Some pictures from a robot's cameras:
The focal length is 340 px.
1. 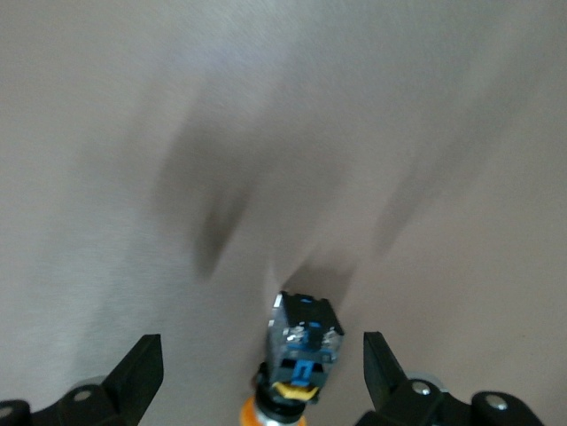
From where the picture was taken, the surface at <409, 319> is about 21.7 cm away.
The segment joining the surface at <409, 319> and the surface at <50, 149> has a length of 22.0 cm.
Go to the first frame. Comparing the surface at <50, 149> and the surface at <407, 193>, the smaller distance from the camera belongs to the surface at <50, 149>.
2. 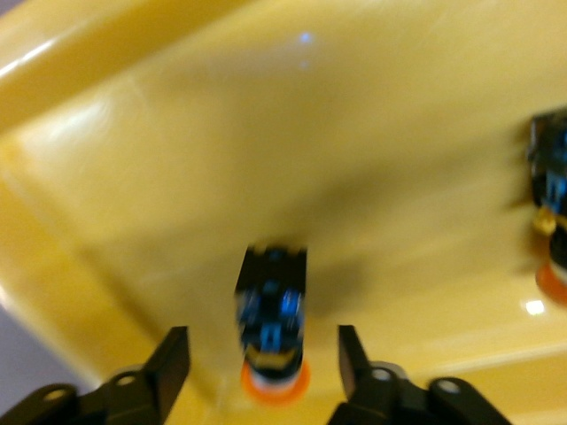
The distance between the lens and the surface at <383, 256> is 17.0 cm.
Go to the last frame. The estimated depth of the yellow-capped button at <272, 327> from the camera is 14.9 cm.
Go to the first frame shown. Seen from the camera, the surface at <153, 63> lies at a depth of 15.4 cm.
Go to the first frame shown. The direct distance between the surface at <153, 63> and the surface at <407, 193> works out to 14.3 cm.
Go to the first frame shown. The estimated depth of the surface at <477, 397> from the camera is 9.7 cm.
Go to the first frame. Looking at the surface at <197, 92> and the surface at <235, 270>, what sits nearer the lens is the surface at <197, 92>.
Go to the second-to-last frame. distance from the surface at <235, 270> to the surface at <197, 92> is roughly 9.4 cm
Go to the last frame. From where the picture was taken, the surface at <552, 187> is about 12.2 cm away.
